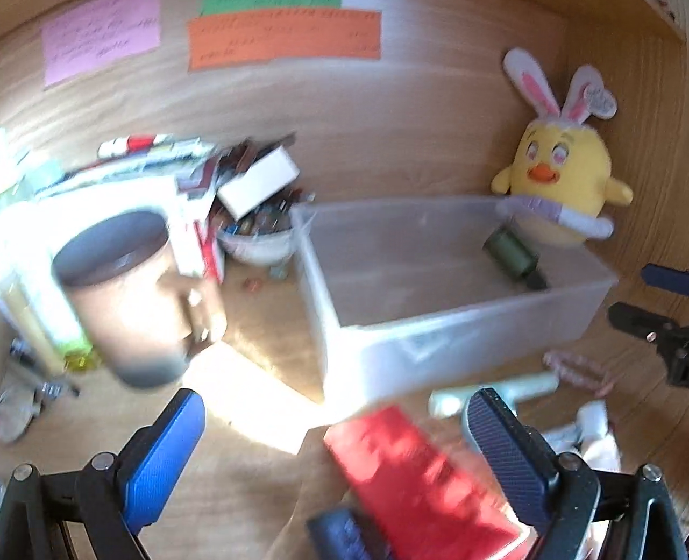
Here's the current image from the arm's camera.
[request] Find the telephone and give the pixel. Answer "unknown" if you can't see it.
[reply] unknown
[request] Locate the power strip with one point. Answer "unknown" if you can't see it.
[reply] unknown
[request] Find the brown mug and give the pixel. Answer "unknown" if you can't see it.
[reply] (133, 296)
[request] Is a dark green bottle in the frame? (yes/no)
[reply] Yes.
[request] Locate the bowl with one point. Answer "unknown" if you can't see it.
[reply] (257, 242)
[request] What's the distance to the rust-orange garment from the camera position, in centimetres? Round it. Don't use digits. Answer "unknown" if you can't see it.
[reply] unknown
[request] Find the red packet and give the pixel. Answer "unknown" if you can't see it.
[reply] (424, 495)
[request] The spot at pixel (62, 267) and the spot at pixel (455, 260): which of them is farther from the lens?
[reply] The spot at pixel (455, 260).
